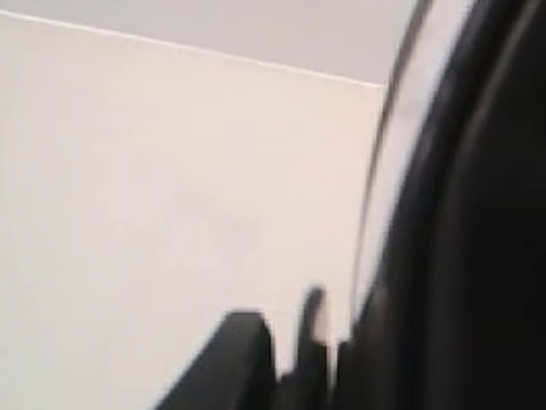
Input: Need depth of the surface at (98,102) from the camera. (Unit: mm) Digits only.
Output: 1435
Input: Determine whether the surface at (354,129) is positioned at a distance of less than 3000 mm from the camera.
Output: yes
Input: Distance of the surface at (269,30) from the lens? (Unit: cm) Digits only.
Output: 112.8
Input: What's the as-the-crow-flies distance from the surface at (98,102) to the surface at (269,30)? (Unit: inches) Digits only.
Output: 15.3
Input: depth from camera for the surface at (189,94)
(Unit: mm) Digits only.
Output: 1318
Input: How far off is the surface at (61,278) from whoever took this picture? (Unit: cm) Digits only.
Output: 135.3
